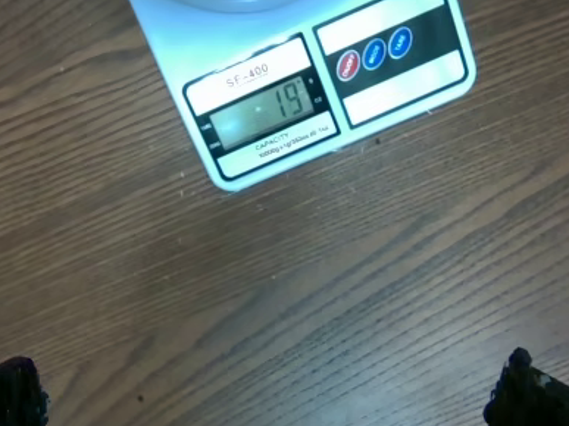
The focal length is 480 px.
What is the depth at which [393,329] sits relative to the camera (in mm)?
293

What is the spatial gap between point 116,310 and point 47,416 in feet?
0.284

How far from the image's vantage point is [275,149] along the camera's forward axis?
10.17 inches

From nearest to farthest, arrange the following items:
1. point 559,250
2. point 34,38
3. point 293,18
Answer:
point 293,18 < point 34,38 < point 559,250

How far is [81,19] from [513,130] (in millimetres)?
251

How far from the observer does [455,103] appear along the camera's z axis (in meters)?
0.272

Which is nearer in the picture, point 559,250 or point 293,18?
point 293,18

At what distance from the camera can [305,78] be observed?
250 mm

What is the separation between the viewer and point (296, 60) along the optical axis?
24.7 centimetres

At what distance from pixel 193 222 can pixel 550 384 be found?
0.222 m

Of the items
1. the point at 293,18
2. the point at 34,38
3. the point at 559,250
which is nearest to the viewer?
the point at 293,18

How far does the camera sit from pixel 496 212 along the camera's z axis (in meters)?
0.282

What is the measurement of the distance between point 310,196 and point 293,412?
5.44 inches

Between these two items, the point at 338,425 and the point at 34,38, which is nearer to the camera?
the point at 34,38

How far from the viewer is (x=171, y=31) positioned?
0.242m

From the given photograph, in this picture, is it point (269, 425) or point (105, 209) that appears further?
point (269, 425)

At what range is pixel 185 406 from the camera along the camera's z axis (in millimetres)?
299

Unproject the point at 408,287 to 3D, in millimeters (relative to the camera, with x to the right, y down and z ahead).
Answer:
(74, 45, 289)

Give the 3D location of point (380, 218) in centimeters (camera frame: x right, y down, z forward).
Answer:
(5.6, 0.3, 28.2)

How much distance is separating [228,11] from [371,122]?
0.093 meters

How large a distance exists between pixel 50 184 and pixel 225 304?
124mm

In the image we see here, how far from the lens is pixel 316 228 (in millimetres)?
282

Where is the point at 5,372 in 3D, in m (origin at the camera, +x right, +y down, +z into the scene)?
(-0.050, 0.029, 0.084)
